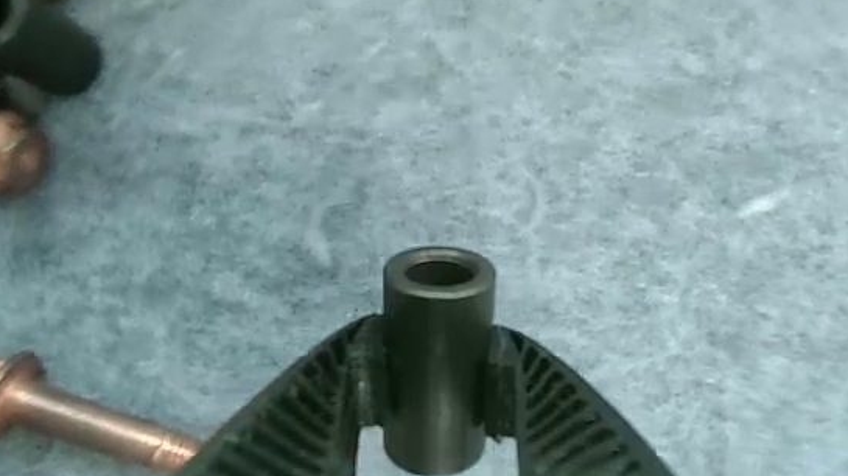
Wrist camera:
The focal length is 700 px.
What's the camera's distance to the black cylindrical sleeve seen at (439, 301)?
4in or so.

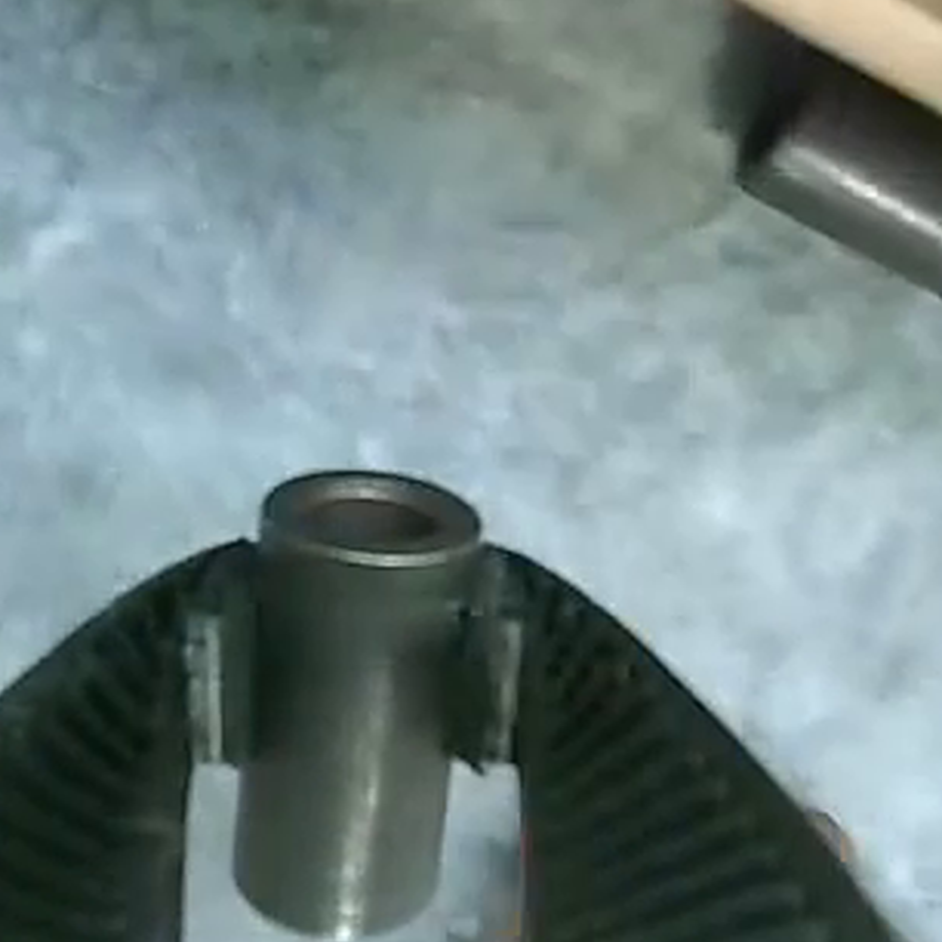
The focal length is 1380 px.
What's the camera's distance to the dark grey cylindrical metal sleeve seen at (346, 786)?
4in or so.

